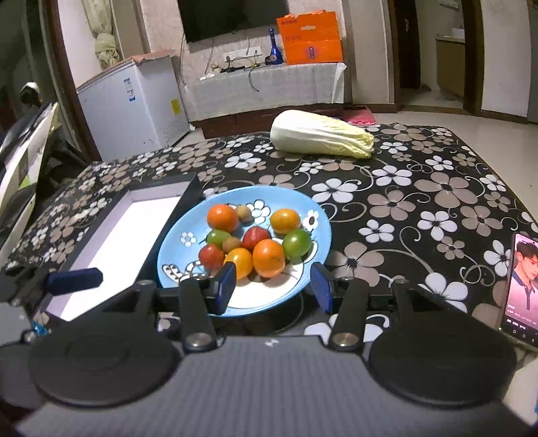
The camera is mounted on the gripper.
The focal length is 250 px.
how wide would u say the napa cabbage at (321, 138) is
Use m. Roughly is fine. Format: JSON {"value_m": 0.08}
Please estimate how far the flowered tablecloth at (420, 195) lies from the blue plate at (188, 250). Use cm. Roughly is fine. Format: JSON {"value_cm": 35}
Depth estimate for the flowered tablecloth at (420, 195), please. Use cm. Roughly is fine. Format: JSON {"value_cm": 34}
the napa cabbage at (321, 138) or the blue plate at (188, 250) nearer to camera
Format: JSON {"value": "blue plate"}
